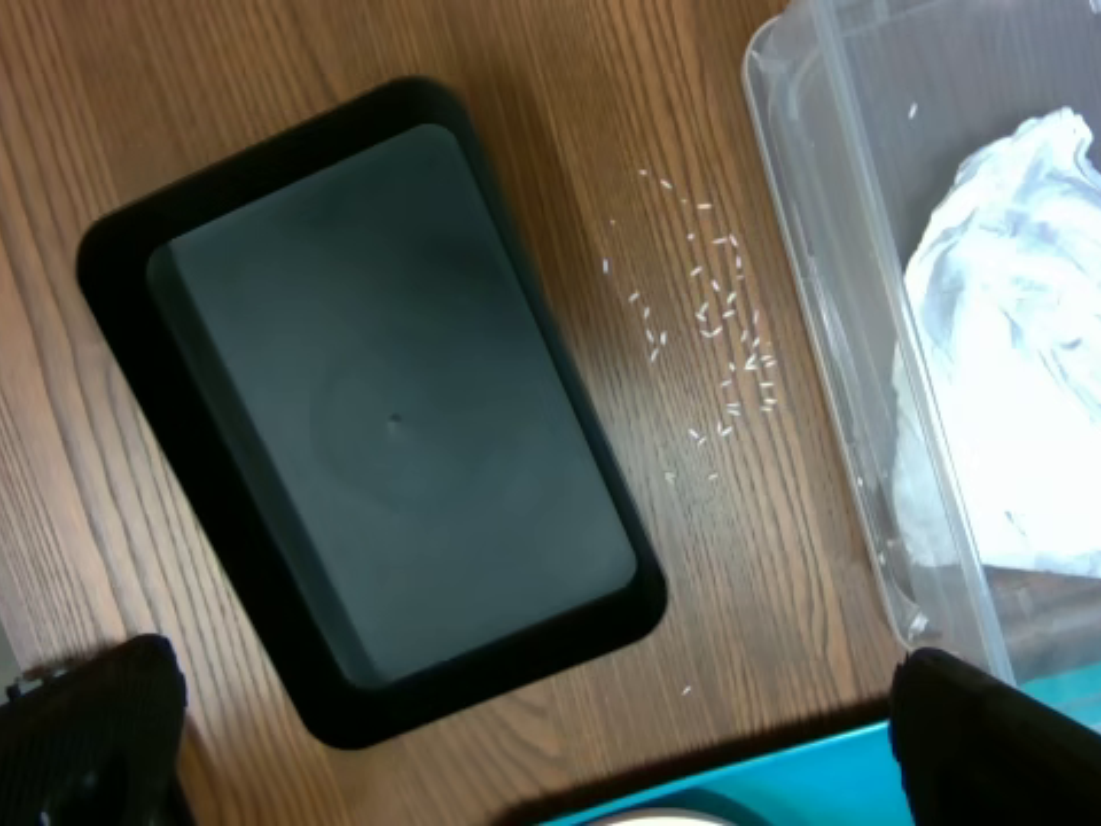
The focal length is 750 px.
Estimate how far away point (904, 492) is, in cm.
35.9
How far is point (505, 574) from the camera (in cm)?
38.3
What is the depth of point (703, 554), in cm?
38.1
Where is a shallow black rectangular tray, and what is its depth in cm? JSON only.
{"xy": [368, 696], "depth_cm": 39.2}
